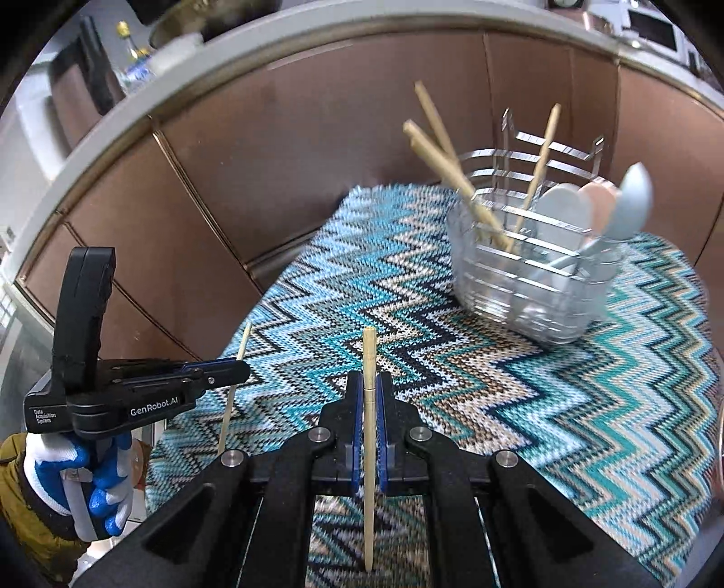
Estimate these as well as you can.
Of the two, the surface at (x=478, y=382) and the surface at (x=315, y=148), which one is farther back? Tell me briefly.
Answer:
Farther: the surface at (x=315, y=148)
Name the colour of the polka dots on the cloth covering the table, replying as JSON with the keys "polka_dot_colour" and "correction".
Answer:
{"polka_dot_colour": null, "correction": "The cloth has a zigzag pattern, not polka dots."}
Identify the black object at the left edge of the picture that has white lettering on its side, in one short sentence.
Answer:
It is a hand-held gripper labelled GenRobot.AI.
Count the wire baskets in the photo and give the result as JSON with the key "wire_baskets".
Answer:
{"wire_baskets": 1}
